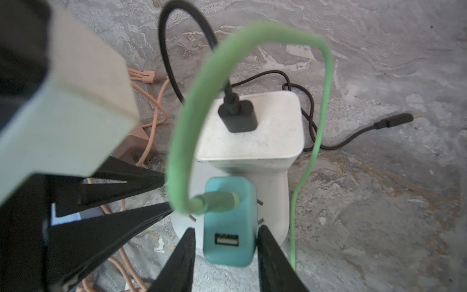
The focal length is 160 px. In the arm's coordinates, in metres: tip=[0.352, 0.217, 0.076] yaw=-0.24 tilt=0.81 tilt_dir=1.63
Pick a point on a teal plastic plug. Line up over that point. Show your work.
Teal plastic plug: at (229, 246)
Going straight down, the gripper lands at: (220, 236)
Error right in the picture ≈ 0.009 m
Error up in the picture ≈ -0.001 m
Picture right, in the arm's axes = (cos(yaw), sin(yaw)) = (cos(-0.24), sin(-0.24)) = (0.971, -0.238)
Picture up, in the arm's axes = (-sin(yaw), cos(yaw)) = (0.238, 0.971)
Move = error right · picture right + error up · picture up = 0.009 · (0.971, -0.238) + (-0.001) · (0.238, 0.971) = (0.009, -0.003) m
Goal = tip + move = (0.352, 0.217) + (0.009, -0.003) = (0.361, 0.214) m
Length of the move = √(0.009² + (-0.003)²) = 0.009 m
Lined up already (within 0.02 m)? 0.009 < 0.02, so yes
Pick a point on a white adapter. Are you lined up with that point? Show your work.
White adapter: at (256, 154)
Going straight down, the gripper lands at: (220, 236)
Error right in the picture ≈ 0.025 m
Error up in the picture ≈ 0.037 m
Picture right, in the arm's axes = (cos(yaw), sin(yaw)) = (cos(-0.24), sin(-0.24)) = (0.971, -0.238)
Picture up, in the arm's axes = (-sin(yaw), cos(yaw)) = (0.238, 0.971)
Move = error right · picture right + error up · picture up = 0.025 · (0.971, -0.238) + 0.037 · (0.238, 0.971) = (0.033, 0.030) m
Goal = tip + move = (0.352, 0.217) + (0.033, 0.030) = (0.385, 0.247) m
Length of the move = √(0.033² + 0.030²) = 0.045 m
Lined up (within 0.02 m)? 0.045 ≥ 0.02, so no
